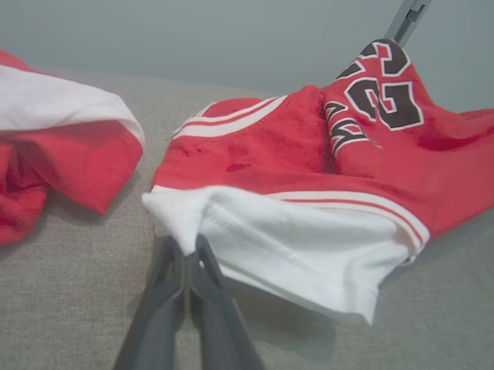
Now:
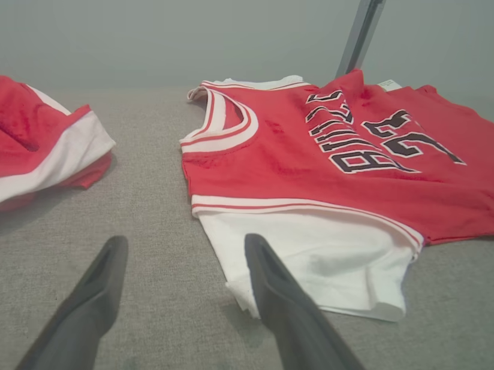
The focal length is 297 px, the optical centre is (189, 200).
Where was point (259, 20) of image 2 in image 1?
[290, 18]
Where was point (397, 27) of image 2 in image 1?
[423, 49]
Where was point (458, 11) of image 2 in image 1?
[485, 43]
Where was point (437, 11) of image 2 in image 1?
[464, 40]
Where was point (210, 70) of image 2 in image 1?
[227, 64]
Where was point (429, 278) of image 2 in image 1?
out of view
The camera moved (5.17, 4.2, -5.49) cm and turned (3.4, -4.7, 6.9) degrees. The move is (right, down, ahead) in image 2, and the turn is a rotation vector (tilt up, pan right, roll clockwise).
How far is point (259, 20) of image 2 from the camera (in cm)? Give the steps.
Same point in image 1: (290, 18)
Lens distortion: small
Without the rotation = (290, 18) rotated by (-3.4, 4.7, -6.9) degrees = (292, 25)
Disparity in x = 292 - 259 = 33 px
Pixels from centre = 292 - 189 = 103 px
Depth = (focal length * move right - pixels from centre * move ahead) / disparity = (297 * 5.17 - 103 * (-5.49)) / 33 = (1535.49 - (-565.47)) / 33 = 2100.96 / 33 = 63.7 cm
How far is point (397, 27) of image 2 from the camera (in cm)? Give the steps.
Same point in image 1: (423, 49)
Lens distortion: too large to triangulate
Depth ≈ 71.4 cm
